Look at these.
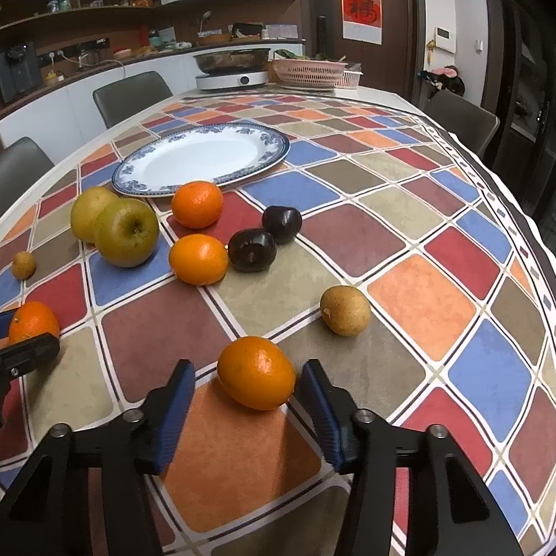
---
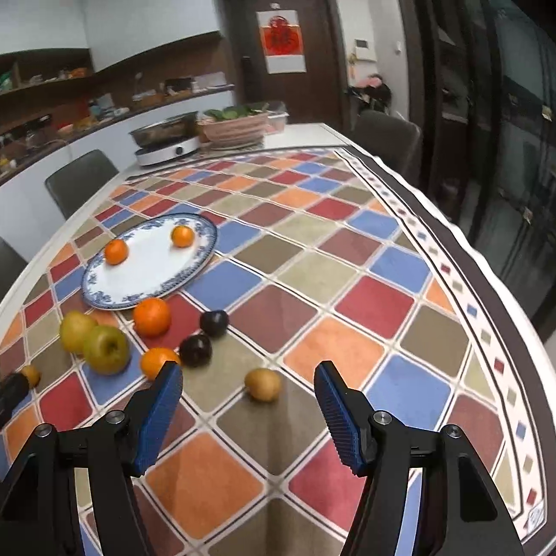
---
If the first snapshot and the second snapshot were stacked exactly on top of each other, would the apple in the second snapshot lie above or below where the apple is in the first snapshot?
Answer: Below.
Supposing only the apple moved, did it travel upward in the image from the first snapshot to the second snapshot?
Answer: No.
